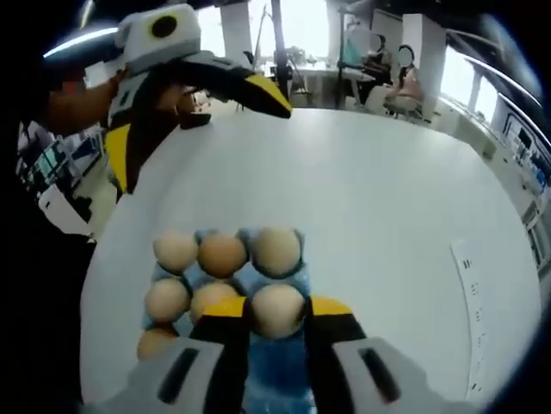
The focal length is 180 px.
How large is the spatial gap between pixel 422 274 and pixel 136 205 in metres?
0.481

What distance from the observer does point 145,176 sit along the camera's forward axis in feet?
1.098

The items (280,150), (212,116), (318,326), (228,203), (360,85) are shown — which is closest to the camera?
(318,326)

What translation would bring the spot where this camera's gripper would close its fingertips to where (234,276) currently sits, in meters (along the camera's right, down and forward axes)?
(-0.044, -0.008, 0.000)

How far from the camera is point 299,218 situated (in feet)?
0.770

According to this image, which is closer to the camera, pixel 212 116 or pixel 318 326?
pixel 318 326

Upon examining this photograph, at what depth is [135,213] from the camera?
0.260 metres

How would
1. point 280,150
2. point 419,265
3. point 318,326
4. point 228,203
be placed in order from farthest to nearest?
point 280,150 > point 228,203 > point 419,265 > point 318,326

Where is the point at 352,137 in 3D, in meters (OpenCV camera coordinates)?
(0.176, -0.177, 0.376)

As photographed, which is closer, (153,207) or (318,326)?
(318,326)

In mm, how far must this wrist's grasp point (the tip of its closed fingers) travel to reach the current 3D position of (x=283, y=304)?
33

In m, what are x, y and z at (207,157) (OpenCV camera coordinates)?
(-0.149, -0.116, 0.349)

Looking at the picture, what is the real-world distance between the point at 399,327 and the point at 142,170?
570 mm

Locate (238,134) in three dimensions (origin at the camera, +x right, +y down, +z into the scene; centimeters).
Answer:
(-9.4, -18.8, 40.4)

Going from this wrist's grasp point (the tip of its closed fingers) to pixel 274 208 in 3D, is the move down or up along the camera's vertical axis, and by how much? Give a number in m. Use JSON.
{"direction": "up", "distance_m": 0.061}

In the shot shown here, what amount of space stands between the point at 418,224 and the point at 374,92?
188.4 cm

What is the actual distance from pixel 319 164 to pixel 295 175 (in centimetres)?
5.5

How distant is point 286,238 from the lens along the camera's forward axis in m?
0.132

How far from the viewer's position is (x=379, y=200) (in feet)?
0.815

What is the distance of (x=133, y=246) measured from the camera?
8.47 inches

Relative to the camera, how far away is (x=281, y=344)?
12.2cm

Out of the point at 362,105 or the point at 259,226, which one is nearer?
the point at 259,226

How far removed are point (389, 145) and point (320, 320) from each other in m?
0.437

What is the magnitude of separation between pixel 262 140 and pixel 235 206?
0.641 ft

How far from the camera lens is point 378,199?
0.249 m

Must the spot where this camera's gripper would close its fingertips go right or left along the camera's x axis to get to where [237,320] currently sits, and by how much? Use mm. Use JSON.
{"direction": "left", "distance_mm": 32}

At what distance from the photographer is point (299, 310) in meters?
0.097
